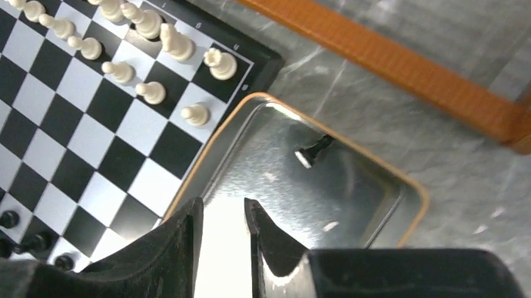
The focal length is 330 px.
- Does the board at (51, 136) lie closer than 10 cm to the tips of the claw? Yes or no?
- No.
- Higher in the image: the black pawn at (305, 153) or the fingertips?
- The black pawn at (305, 153).
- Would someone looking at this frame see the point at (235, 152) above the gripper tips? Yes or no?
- Yes.
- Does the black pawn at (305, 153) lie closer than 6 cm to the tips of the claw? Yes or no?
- No.
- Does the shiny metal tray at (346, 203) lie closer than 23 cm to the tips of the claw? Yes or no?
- Yes.
